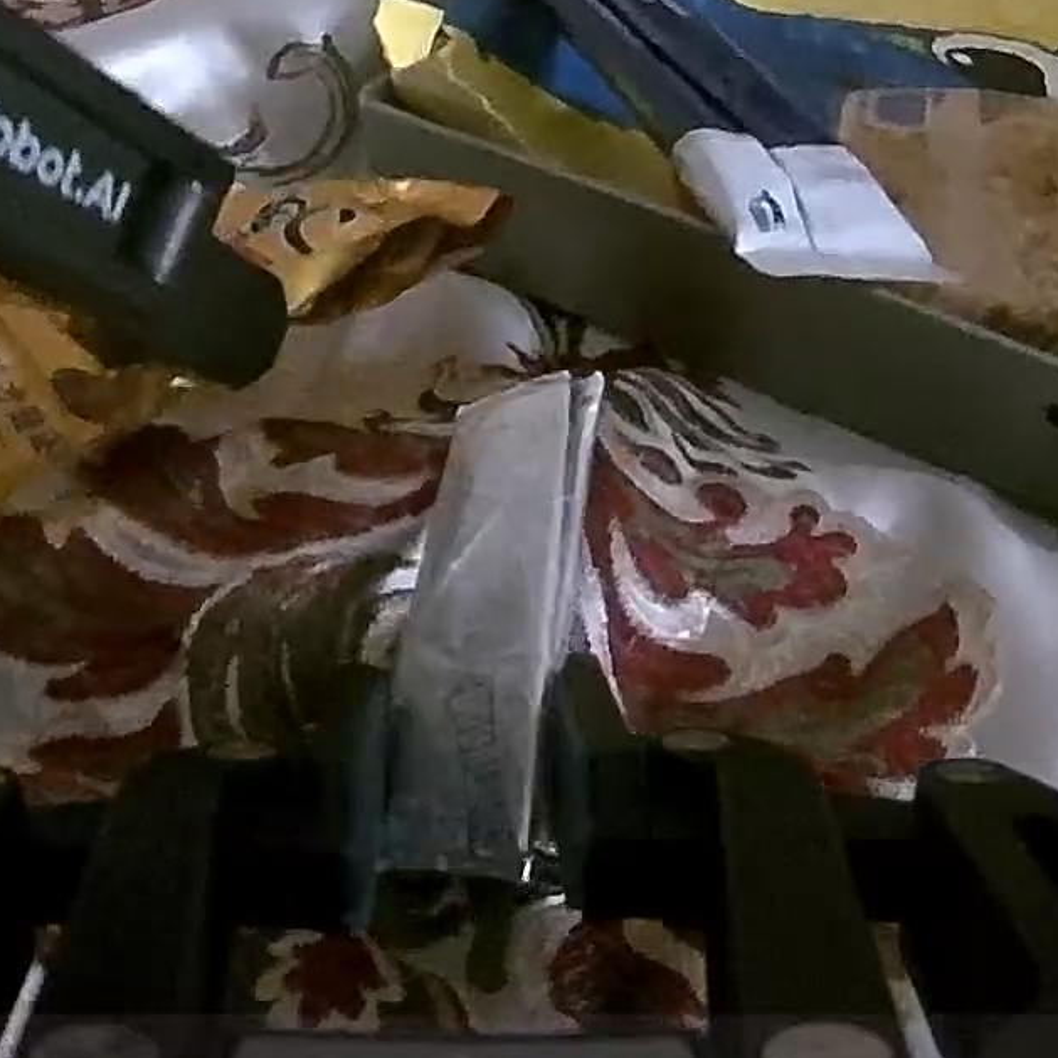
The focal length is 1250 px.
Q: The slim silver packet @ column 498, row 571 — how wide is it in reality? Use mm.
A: I'd say 20mm.
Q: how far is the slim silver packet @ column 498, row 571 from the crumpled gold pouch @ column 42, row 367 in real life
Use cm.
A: About 7.5cm.
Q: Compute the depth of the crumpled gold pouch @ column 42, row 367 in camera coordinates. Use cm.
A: I'd say 17.4cm.
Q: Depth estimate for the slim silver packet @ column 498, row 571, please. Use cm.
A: Around 14.6cm.
